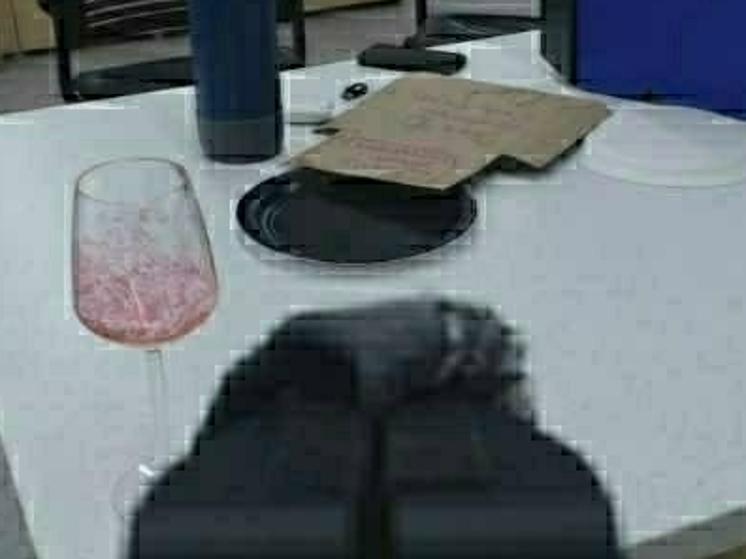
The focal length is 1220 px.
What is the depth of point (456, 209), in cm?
109.3
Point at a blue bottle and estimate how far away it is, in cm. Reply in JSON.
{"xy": [236, 40], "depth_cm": 115.2}
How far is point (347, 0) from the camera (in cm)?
460.7
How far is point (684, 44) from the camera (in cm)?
129.4
